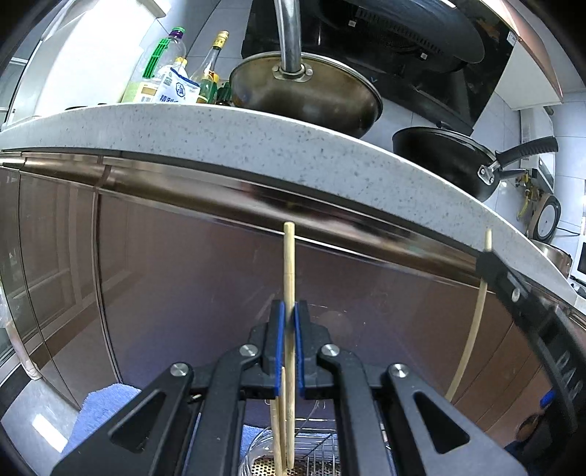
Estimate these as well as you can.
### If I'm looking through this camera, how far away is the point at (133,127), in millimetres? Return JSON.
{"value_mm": 130}

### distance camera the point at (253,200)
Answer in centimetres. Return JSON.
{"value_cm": 15.5}

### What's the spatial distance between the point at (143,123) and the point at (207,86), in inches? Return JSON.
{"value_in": 16.2}

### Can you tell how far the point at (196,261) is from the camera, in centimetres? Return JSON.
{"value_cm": 16.8}

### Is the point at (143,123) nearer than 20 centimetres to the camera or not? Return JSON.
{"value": true}

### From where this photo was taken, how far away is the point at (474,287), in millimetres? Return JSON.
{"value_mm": 179}

